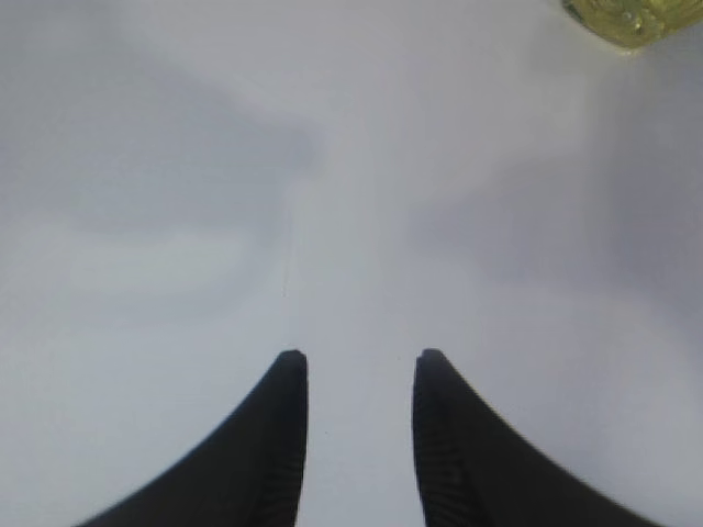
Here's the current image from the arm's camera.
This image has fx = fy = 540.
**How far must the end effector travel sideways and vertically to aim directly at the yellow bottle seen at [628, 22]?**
0.135 m to the right, 0.079 m up

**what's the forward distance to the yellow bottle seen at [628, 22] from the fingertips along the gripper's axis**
about 0.195 m

